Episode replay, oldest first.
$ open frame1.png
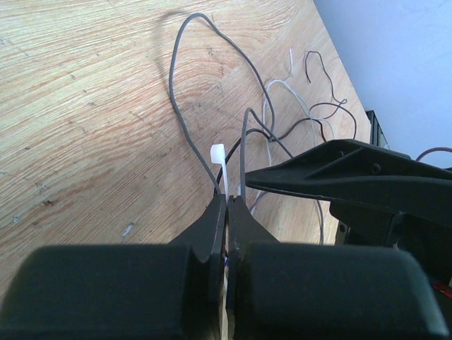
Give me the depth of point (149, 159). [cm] 17.6 centimeters.
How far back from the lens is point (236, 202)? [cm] 12.5 centimeters.
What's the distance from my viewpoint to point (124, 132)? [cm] 16.8 centimeters.
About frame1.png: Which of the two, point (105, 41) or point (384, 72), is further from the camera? Point (384, 72).
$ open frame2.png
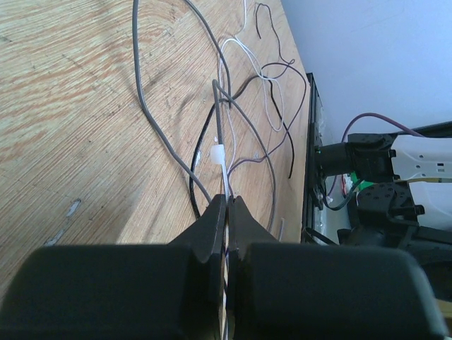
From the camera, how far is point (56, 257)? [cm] 3.3 centimeters.
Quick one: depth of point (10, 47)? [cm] 11.2 centimeters.
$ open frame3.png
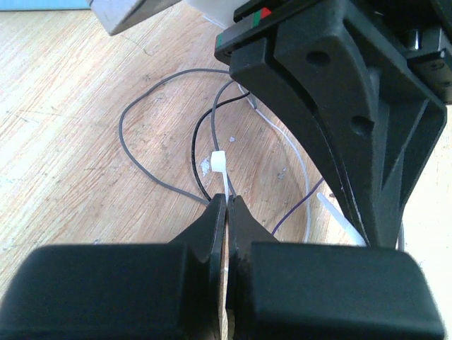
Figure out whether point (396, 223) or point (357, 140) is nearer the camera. Point (357, 140).
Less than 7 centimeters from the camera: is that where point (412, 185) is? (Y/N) N.
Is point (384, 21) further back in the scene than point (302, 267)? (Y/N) Y.
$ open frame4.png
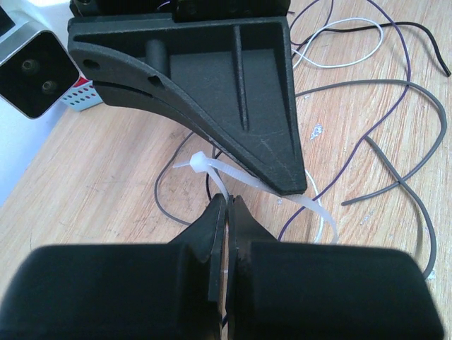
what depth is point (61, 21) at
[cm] 13.8 centimeters.
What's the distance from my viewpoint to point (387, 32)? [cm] 27.7 centimeters.
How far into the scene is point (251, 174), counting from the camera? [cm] 13.0 centimeters.
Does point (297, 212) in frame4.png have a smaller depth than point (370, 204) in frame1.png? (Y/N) N.
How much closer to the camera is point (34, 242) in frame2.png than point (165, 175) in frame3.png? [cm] 12.9 centimeters.
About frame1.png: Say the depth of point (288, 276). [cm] 3.2 centimeters.
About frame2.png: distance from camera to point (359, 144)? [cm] 49.8 centimeters.
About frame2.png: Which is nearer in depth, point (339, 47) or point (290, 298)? Point (290, 298).
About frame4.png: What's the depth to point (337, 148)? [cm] 24.1 centimeters.
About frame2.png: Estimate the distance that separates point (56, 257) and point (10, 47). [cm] 12.0 centimeters.
